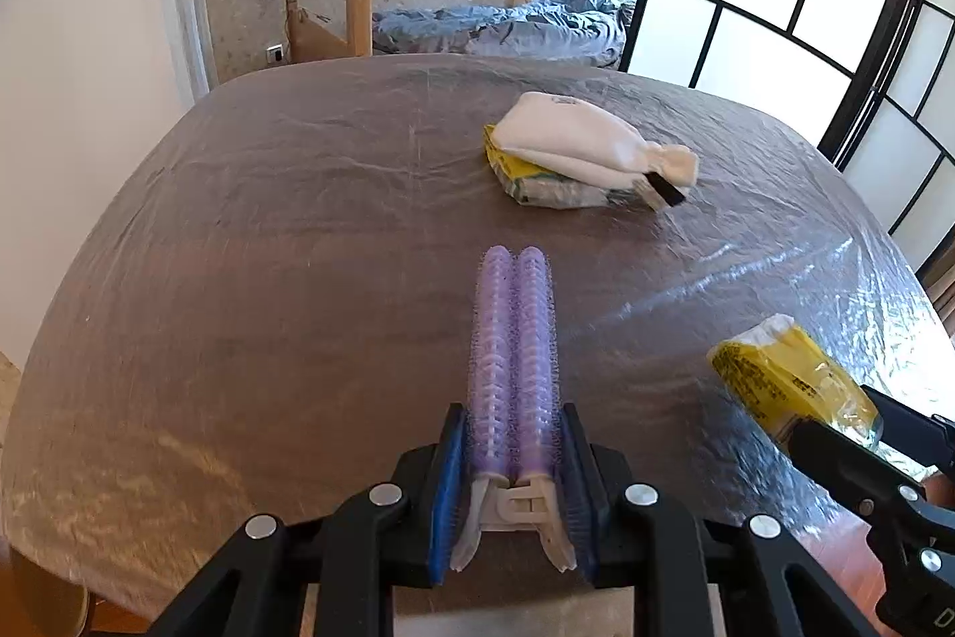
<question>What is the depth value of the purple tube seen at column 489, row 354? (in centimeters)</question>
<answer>11.7 centimeters</answer>
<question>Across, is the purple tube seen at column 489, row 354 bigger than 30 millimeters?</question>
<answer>No</answer>
